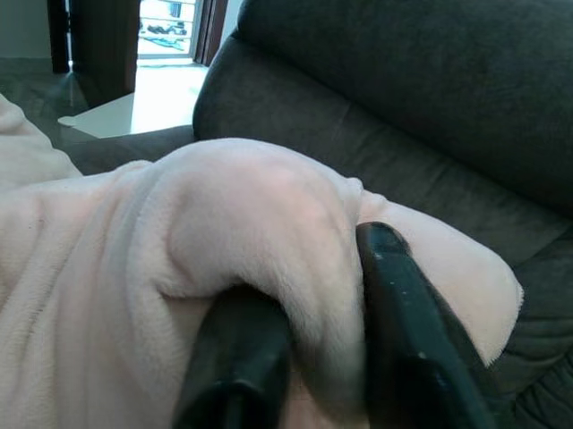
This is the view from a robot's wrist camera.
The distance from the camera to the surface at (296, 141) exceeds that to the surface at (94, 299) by 450 mm.
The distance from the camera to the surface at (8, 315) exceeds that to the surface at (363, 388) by 29 mm.
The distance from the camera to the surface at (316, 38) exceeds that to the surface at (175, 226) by 438 mm.
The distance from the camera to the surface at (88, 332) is 83 mm.
